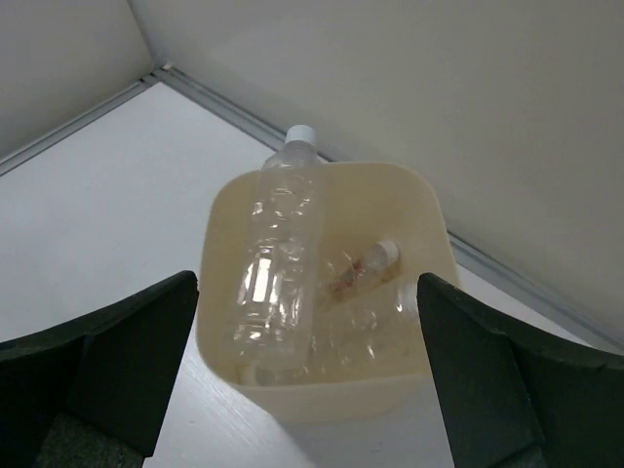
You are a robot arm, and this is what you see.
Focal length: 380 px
**Question:** Along the gripper's forward direction, how far do the fingertips have left to the cream-beige bin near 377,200? Answer in mm.
**Answer:** 203 mm

**Question:** Does the end effector need a leftward or rightward shift to align with the cream-beige bin?
**Answer:** right

**Question:** Please report the left/right offset of the bottle near 295,180 from the gripper. Answer in mm.
**Answer:** left by 19 mm

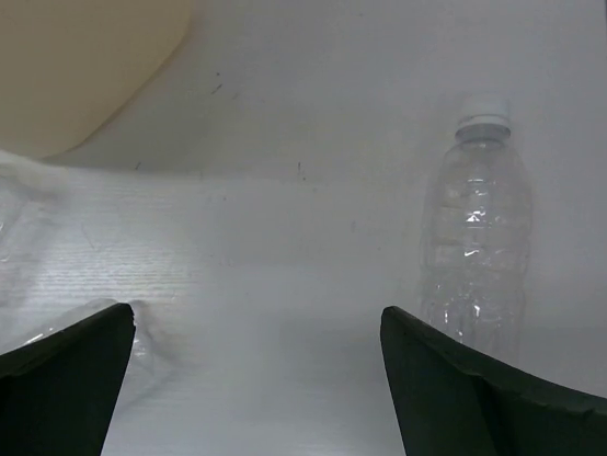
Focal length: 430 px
**Question:** Along the gripper's forward direction, how far do the fingertips have left to the bottle near 477,218? Answer in mm.
**Answer:** 138 mm

**Question:** Does the end effector need a leftward or rightward shift to align with the bottle near 477,218?
**Answer:** right

**Question:** Please report the left/right offset of the cream-beige bin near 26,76 from the gripper. Answer in mm.
**Answer:** left by 122 mm

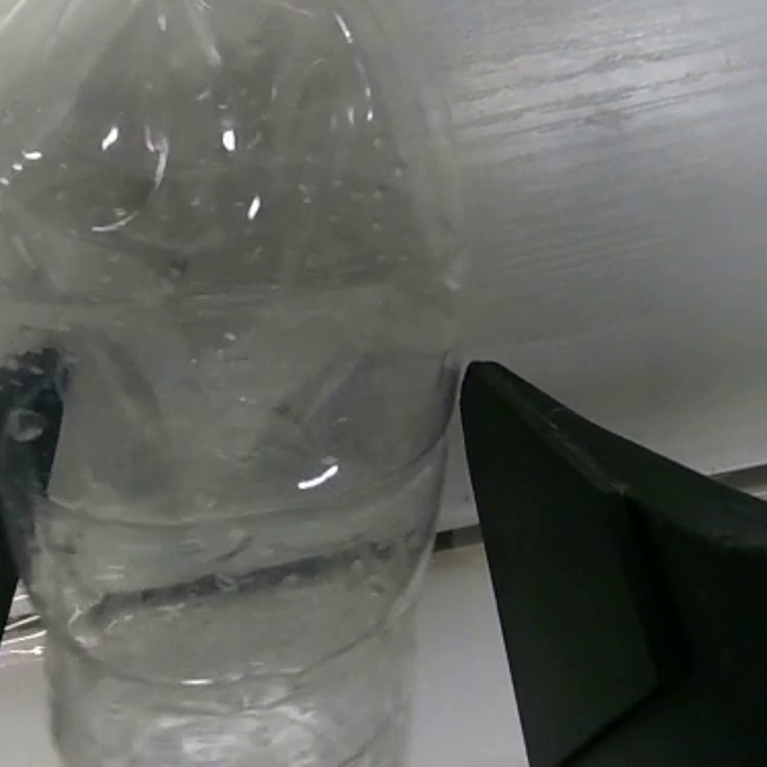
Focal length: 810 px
**Question:** Please report the left/right offset of the bottle from the gripper. Answer in mm.
**Answer:** left by 5 mm

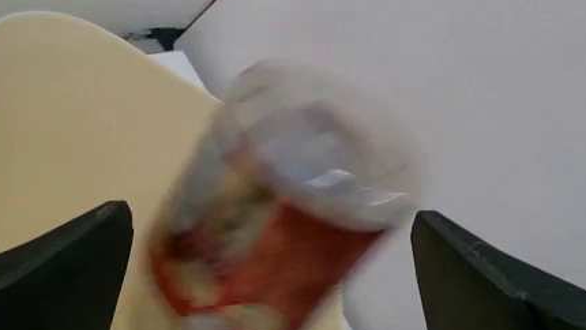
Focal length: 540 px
**Question:** Please report the left/right offset of the bottle from the gripper. Answer in mm.
**Answer:** right by 8 mm

